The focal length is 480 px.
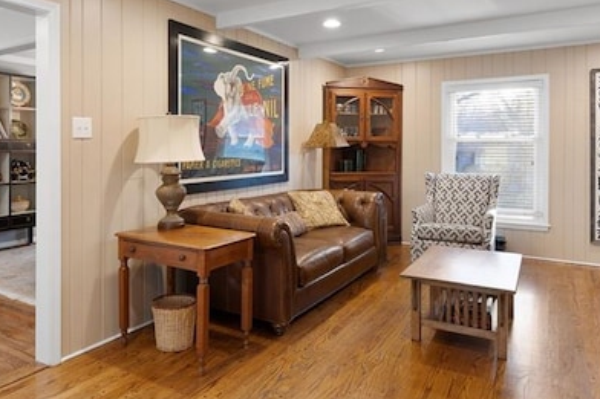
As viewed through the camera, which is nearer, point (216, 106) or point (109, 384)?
point (109, 384)

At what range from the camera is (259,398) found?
2.47 meters

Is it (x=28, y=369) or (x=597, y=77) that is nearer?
(x=28, y=369)

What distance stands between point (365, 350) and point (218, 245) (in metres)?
1.12

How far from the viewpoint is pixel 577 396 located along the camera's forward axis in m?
2.54

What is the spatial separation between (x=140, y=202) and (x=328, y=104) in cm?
306

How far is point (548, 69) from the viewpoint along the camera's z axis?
515 cm

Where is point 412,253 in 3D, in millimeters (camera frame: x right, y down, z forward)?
(1110, 515, 4891)

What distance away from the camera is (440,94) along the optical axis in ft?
18.7

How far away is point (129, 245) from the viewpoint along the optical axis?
115 inches

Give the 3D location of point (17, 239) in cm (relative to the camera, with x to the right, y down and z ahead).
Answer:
(-361, 50, 599)

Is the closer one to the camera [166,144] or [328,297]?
[166,144]

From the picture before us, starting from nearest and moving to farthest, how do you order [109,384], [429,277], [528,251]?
[109,384]
[429,277]
[528,251]

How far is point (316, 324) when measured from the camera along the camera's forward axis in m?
3.43

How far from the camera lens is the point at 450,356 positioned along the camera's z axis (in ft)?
9.74

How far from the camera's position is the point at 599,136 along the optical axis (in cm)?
500

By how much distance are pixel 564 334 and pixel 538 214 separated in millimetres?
2367

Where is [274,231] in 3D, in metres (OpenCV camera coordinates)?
(-0.17, 0.20, 3.10)

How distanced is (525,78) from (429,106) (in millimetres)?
1069

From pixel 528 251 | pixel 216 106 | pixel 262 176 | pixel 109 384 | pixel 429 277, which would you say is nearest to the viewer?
pixel 109 384

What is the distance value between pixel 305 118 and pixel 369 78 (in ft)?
3.30

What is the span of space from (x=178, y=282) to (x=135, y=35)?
178 cm

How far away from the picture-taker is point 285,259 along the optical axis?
317cm
